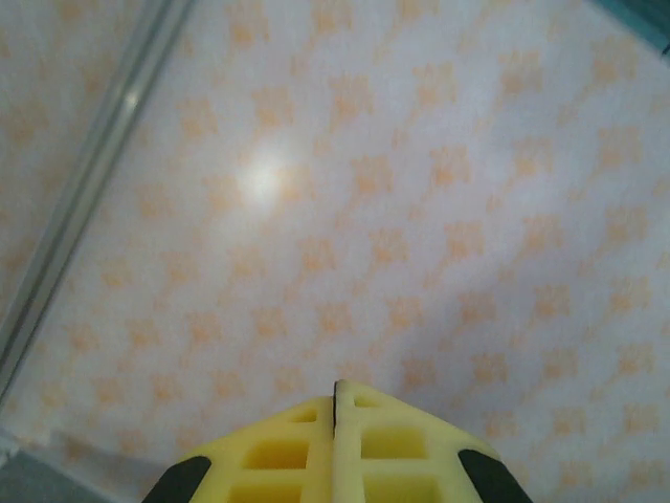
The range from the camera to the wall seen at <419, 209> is 0.510m.
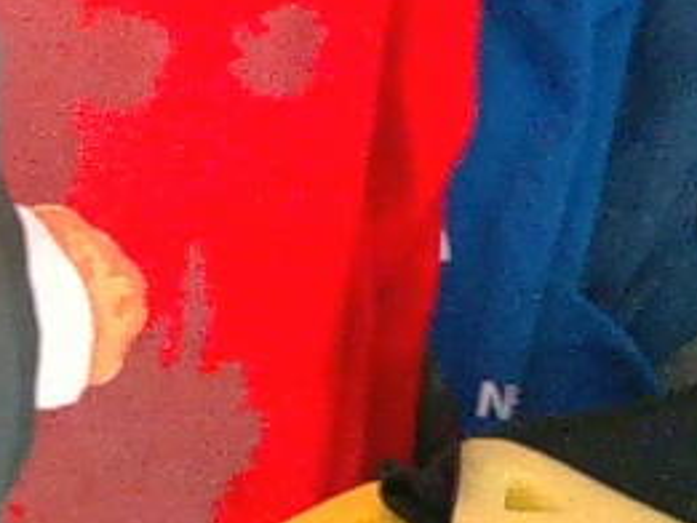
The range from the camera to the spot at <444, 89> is 0.192m.
